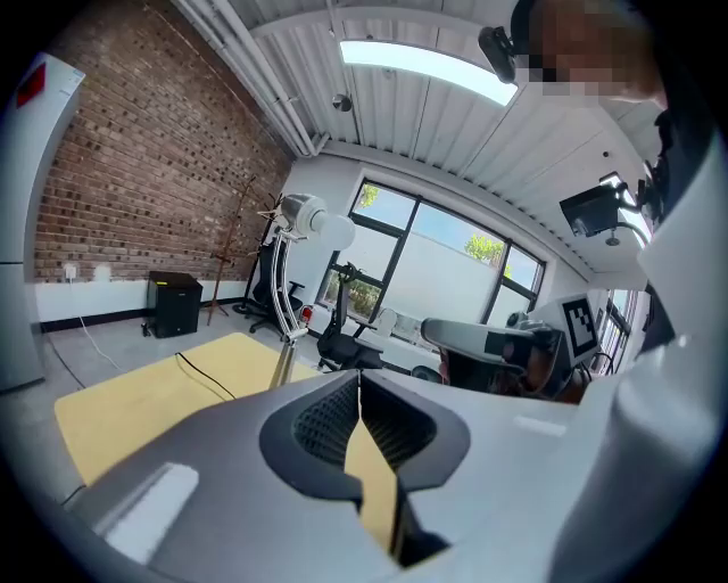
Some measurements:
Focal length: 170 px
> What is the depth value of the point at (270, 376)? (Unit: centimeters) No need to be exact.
About 44 cm.
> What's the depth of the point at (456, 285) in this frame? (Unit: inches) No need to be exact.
About 96 in.
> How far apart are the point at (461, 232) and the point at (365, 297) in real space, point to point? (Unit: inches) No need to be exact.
About 73 in.
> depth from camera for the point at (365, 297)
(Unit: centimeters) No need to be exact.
About 262 cm.
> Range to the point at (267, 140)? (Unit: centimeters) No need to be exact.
About 166 cm.
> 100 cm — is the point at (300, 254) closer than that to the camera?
No.
